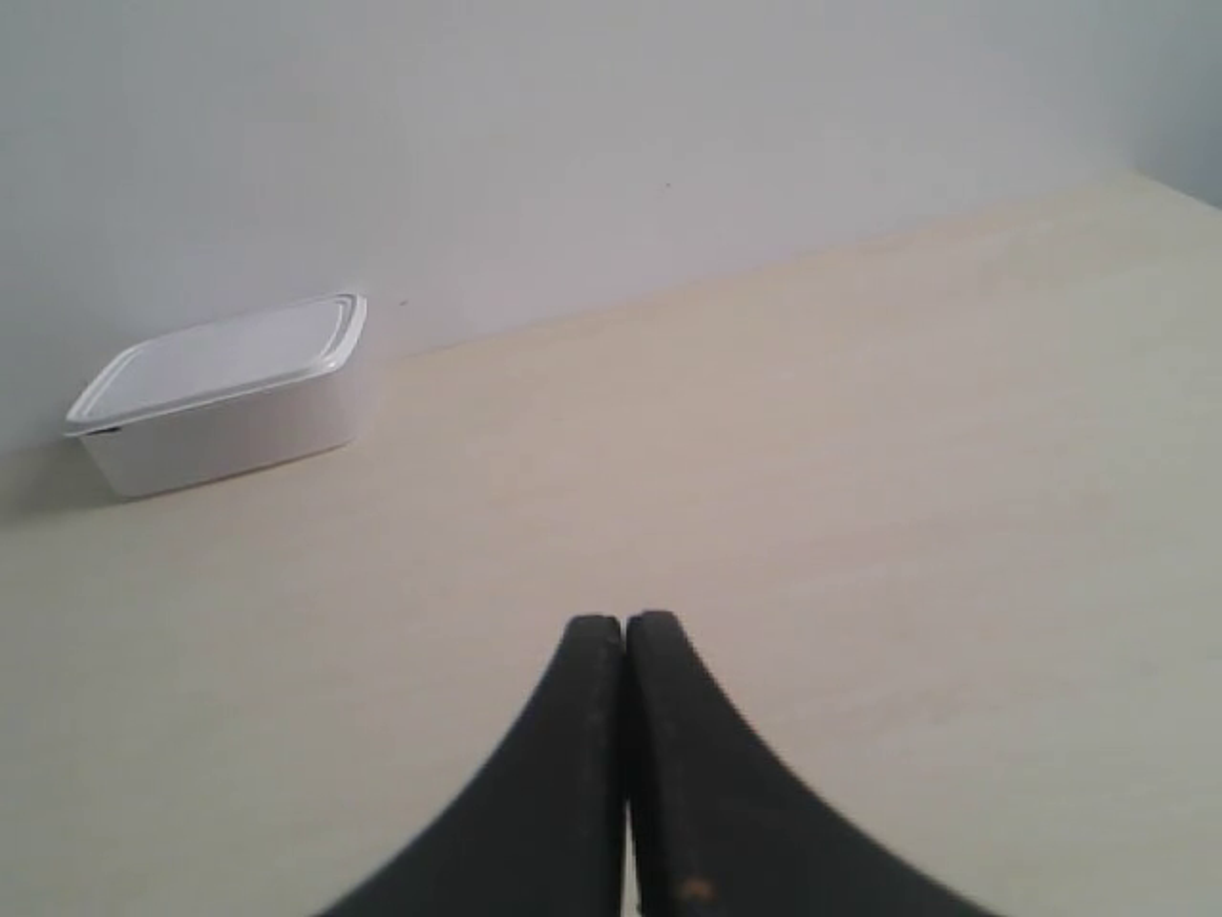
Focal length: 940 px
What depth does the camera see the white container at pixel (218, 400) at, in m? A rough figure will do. 0.58
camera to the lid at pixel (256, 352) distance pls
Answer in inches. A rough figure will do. 24
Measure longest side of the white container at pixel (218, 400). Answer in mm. 182
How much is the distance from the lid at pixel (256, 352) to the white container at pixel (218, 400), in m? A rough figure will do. 0.05
